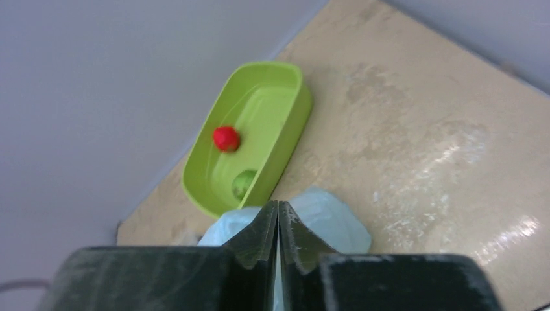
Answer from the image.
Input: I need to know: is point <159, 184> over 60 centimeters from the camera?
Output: yes
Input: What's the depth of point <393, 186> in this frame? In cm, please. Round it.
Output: 43 centimeters
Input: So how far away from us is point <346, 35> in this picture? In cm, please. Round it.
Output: 61 centimeters
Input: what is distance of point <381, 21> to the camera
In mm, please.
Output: 563 millimeters
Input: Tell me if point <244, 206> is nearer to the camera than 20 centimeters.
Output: no
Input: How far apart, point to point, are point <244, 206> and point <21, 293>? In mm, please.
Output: 758 millimeters
